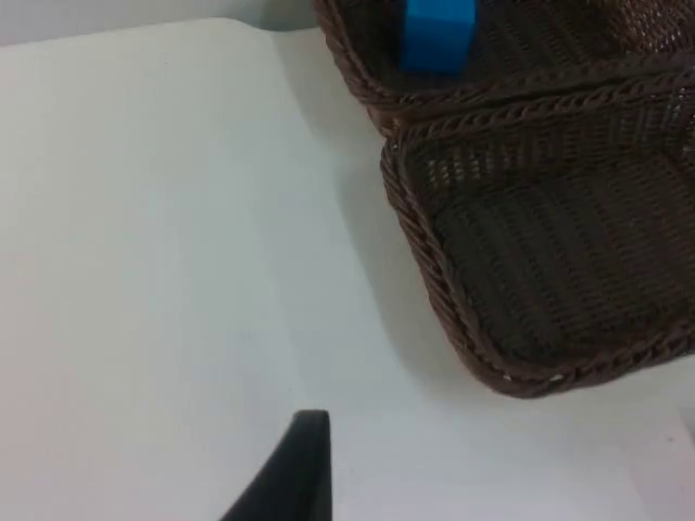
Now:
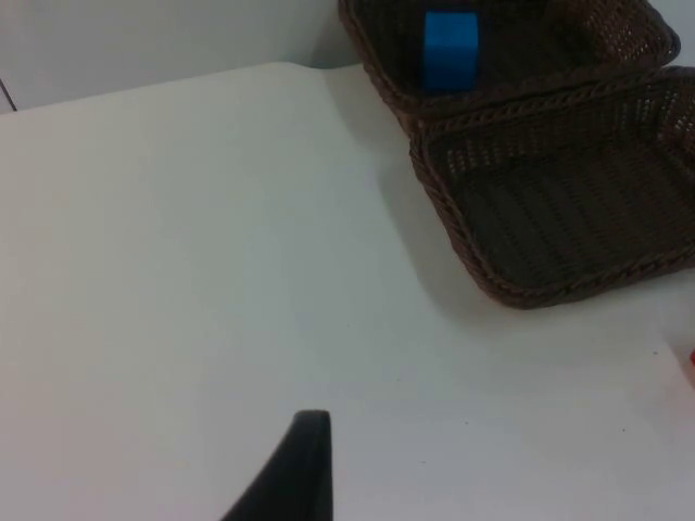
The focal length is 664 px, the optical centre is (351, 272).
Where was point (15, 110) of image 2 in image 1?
out of view
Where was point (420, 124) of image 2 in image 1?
[396, 123]
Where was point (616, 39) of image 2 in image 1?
[640, 21]
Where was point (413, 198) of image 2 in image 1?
[381, 214]
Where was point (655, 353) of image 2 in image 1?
[671, 441]
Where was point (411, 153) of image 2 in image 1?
[382, 166]
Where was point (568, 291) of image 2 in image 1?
[578, 376]
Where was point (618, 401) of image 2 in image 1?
[625, 507]
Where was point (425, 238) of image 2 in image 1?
[394, 270]
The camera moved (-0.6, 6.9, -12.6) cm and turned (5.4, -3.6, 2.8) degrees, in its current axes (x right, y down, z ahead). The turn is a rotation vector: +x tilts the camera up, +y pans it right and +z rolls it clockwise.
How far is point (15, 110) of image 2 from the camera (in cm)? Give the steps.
In image 1: out of view, so can't triangulate
Depth ~ 66.1 cm
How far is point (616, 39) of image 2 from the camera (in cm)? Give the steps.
In image 1: (640, 21)
Lens distortion: small
Without the rotation = (640, 21) rotated by (-5.4, 3.6, -2.8) degrees = (670, 70)
Shift in x = 670 - 616 = 54 px
Pixels from centre = 670 - 351 = 319 px
Depth = (focal length * move right - pixels from centre * move ahead) / shift = (664 * (-0.6) - 319 * (-12.6)) / 54 = (-398.4 - (-4019.4)) / 54 = 3621 / 54 = 67.1 cm
